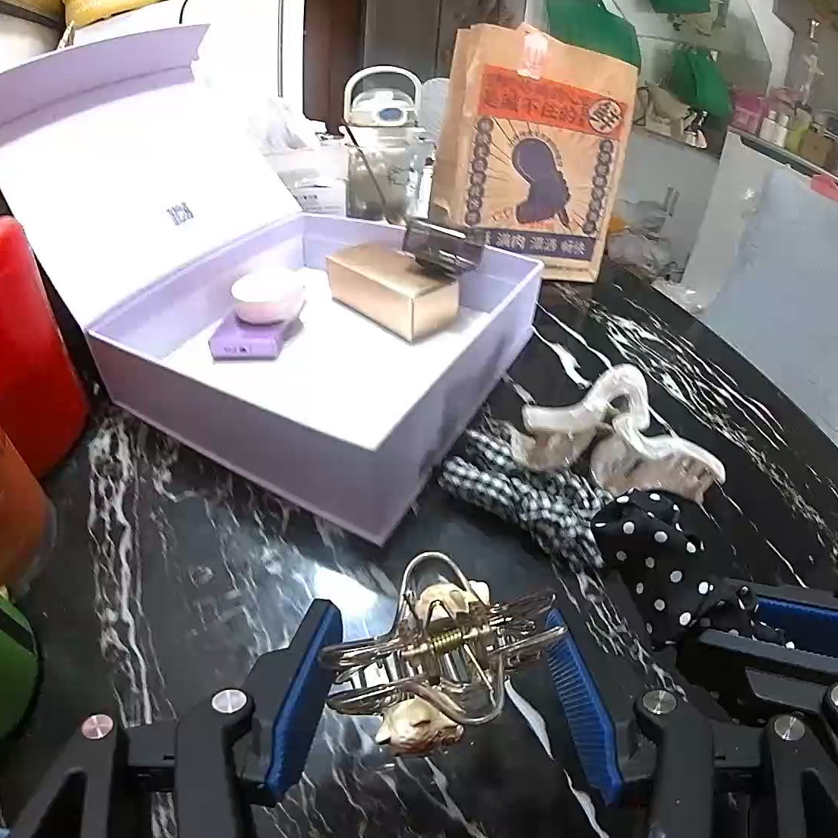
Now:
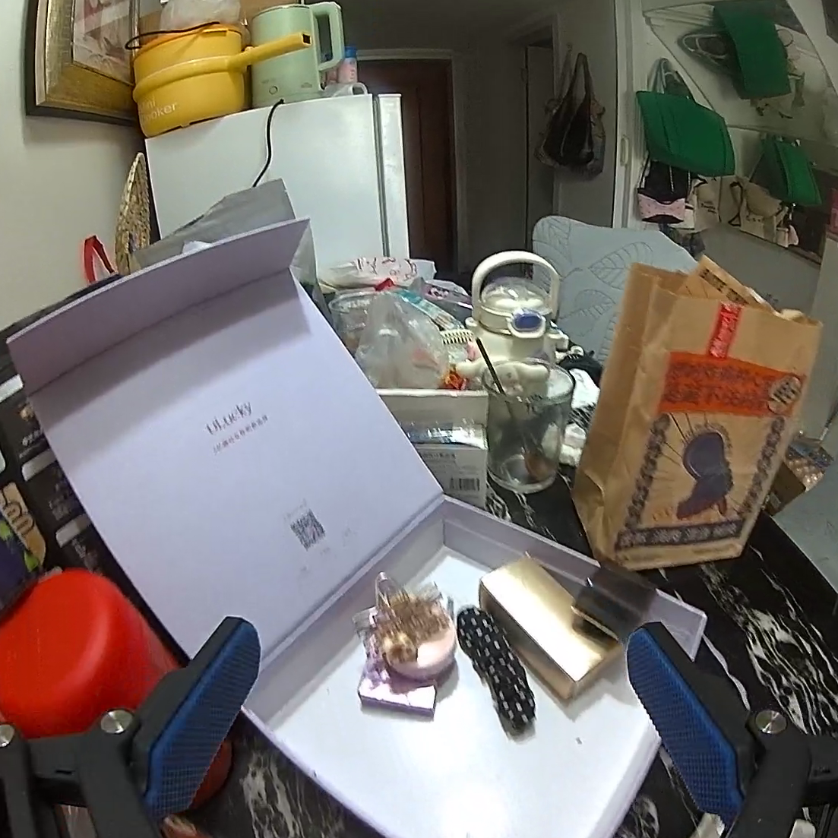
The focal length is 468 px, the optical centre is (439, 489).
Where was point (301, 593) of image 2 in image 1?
[167, 257]
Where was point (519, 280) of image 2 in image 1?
[386, 87]
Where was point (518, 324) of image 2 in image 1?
[383, 115]
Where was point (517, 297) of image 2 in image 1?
[384, 98]
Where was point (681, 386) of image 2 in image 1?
[499, 94]
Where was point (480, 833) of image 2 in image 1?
hidden
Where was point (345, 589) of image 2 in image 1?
[207, 259]
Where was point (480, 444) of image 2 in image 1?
[340, 189]
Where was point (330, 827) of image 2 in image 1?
[163, 461]
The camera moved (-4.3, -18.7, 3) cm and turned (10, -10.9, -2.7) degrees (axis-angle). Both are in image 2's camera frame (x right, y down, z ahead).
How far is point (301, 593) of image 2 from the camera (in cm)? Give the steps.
Same point in image 1: (167, 257)
Lens distortion: too large to triangulate
Estimated depth ≈ 28.3 cm
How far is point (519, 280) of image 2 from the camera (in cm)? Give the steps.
Same point in image 1: (386, 87)
Lens distortion: too large to triangulate
Estimated depth ≈ 46.6 cm
